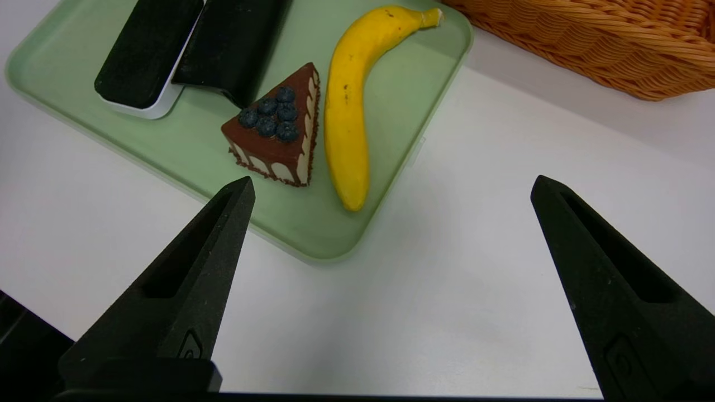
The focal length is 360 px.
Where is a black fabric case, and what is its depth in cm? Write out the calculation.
Location: (235, 38)
Endpoints: (196, 27), (268, 55)
Size in pixels = sqrt((268 - 196)^2 + (55 - 27)^2) = 77 px
True size ≈ 6.6 cm
Depth = focal length * true size / size in pixels = 360 * 6.6 / 77 = 30.9 cm
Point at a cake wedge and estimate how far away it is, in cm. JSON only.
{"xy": [277, 134], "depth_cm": 26.8}
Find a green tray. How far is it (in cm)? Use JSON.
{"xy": [195, 156], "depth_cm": 31.7}
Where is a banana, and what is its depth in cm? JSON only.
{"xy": [346, 111], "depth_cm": 28.2}
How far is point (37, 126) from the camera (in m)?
0.333
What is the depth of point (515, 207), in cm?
29.8
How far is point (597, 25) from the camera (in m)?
0.248
